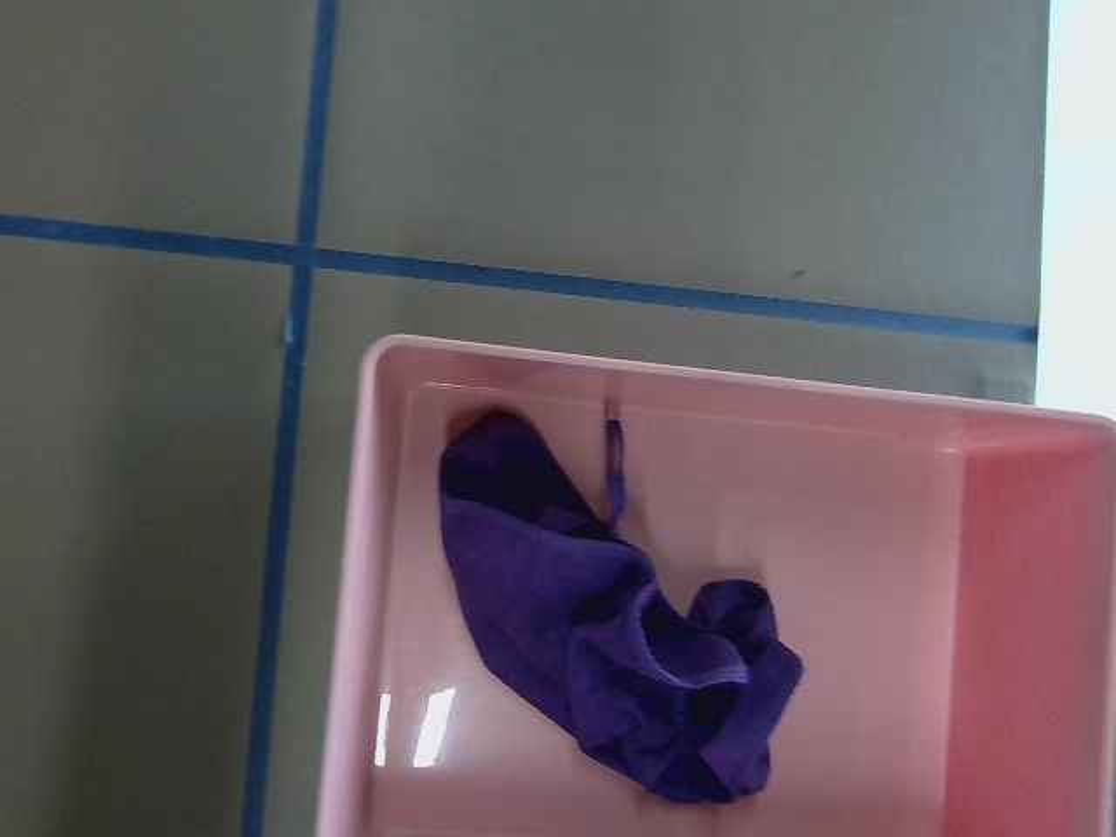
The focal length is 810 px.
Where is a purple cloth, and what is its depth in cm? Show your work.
Position in the image: (611, 628)
Endpoints: (440, 479), (769, 749)
Size in pixels = √((769 - 440)² + (749 - 479)²) = 426 px
True size ≈ 20.4 cm
Distance = focal length · true size / size in pixels = 810 · 20.4 / 426 = 38.8 cm
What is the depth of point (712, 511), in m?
0.427
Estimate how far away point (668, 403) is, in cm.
41.2
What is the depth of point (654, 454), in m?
0.425
